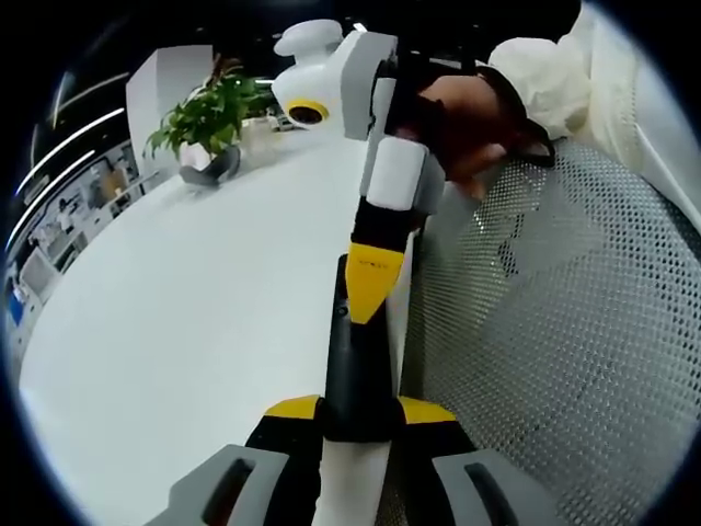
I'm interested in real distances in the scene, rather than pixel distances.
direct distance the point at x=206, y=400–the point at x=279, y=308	9.6 cm
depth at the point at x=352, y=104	11.0 cm
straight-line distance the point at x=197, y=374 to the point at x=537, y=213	25.6 cm
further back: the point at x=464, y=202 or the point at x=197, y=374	the point at x=464, y=202
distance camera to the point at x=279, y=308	17.9 cm
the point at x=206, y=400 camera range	11.8 cm
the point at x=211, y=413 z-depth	11.2 cm
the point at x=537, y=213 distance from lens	10.6 cm
